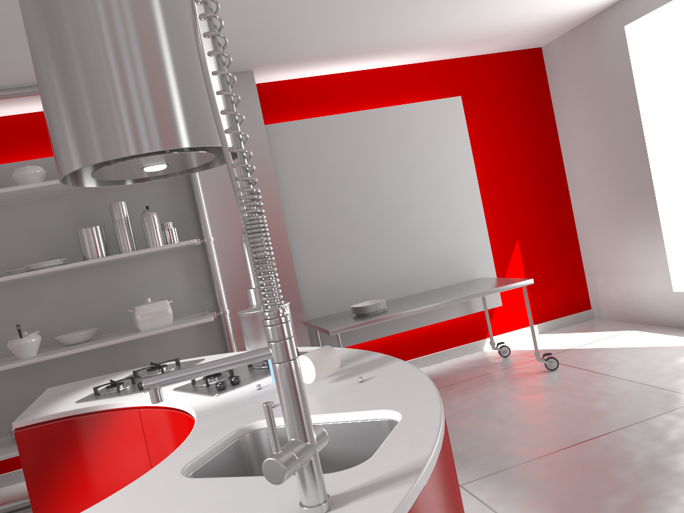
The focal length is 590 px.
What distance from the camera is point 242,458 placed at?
139 cm

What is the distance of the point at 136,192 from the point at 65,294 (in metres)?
0.86

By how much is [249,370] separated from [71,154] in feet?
2.99

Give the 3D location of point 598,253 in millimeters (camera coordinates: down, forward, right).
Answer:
(-27, 5379, 2332)

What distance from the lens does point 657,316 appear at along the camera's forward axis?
4869 millimetres

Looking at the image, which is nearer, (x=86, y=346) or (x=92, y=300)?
(x=86, y=346)

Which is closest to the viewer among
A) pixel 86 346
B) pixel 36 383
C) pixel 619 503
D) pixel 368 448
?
pixel 368 448

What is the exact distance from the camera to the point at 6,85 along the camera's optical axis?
3672 mm

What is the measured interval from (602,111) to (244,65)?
2.98 metres

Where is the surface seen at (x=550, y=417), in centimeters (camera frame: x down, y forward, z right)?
(93, 340, 120)

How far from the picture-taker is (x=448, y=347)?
521cm

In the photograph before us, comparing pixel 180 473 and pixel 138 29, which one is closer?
pixel 180 473

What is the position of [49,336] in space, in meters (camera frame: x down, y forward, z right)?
(0.55, 4.05, -2.00)

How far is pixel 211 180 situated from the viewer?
4.31 meters

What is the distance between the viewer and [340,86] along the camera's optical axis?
4.98 meters

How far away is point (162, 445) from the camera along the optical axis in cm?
191

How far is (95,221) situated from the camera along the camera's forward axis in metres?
4.15

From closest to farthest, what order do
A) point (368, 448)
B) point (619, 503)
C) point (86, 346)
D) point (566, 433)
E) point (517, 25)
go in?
point (368, 448), point (619, 503), point (566, 433), point (86, 346), point (517, 25)

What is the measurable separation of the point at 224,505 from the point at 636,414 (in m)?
2.88

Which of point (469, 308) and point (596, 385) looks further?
point (469, 308)

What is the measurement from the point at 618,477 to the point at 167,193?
3.32m

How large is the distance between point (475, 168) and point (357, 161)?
49.2 inches

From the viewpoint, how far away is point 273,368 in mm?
882
